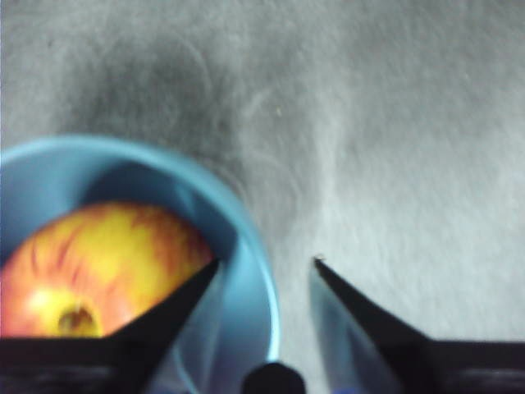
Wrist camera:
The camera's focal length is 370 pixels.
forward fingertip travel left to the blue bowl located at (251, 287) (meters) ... 0.01
